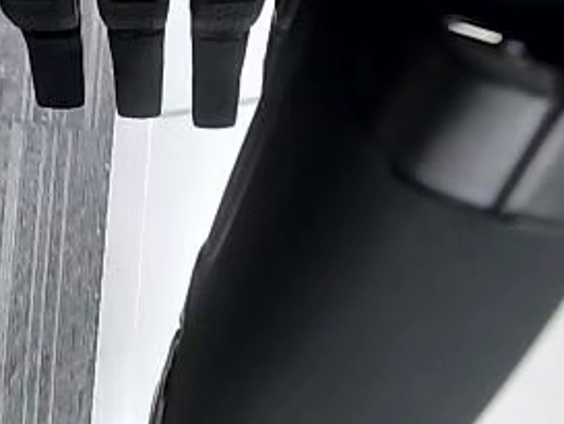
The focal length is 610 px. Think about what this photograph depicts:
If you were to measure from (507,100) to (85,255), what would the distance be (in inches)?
25.15

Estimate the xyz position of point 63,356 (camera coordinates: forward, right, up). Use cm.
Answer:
(63.3, -22.9, -15.2)

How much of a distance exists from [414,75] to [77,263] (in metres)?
0.637

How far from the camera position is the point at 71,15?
0.442ft

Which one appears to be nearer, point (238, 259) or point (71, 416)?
point (238, 259)

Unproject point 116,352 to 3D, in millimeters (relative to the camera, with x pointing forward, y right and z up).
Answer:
(619, -167, -142)

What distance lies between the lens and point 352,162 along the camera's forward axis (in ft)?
0.148

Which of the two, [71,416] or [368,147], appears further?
[71,416]

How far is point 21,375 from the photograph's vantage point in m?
0.609

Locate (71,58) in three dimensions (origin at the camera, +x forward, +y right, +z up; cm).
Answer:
(15.1, -5.4, 4.0)

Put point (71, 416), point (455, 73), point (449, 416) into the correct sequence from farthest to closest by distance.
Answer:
point (71, 416), point (449, 416), point (455, 73)

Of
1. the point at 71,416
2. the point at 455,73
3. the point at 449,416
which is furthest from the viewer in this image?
the point at 71,416

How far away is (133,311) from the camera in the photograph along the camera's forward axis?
0.591 m

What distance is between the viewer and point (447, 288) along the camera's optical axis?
51 mm

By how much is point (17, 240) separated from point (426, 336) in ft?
1.996

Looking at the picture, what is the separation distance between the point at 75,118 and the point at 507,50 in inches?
24.69

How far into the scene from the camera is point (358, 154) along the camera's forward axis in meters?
0.045

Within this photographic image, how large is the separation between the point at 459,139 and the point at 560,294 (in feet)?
0.064

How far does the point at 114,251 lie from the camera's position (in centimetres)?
63.3

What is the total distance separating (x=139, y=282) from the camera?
585 millimetres

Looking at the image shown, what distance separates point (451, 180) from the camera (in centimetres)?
4.5

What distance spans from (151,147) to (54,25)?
44.1 centimetres

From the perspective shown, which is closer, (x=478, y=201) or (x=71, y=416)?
(x=478, y=201)
